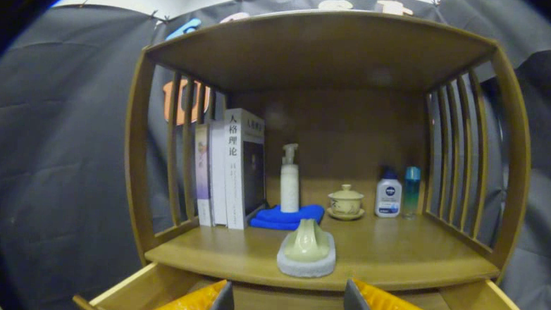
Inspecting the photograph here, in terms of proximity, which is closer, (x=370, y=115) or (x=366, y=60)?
(x=366, y=60)

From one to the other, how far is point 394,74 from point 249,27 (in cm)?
30.7

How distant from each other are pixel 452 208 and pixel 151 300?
0.56 meters

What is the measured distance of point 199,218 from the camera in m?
0.45

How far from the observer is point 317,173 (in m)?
0.54

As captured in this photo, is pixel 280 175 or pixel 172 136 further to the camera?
pixel 280 175

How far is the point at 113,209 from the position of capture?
34.57 inches

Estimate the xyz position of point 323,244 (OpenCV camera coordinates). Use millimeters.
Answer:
(57, 120, 244)

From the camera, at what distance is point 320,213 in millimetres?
475

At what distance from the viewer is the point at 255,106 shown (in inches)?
23.19

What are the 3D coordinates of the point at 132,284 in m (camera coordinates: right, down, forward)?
(-0.200, 0.183, 0.208)

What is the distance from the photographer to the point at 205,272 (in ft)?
0.78

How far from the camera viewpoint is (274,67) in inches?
17.13

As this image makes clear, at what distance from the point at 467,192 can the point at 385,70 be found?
12.27 inches

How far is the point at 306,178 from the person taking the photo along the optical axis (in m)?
0.55

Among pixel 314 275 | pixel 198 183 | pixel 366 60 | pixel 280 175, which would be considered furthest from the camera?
pixel 280 175

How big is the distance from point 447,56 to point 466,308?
0.46 m

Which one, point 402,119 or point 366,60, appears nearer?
point 366,60

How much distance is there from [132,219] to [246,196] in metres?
0.23

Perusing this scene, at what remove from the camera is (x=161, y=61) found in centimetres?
35.0

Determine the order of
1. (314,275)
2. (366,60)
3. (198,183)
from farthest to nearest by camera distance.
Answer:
(198,183) > (366,60) > (314,275)

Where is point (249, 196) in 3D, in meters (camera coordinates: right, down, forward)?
(-0.056, 0.098, 0.462)

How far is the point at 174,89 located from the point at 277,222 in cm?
36.4
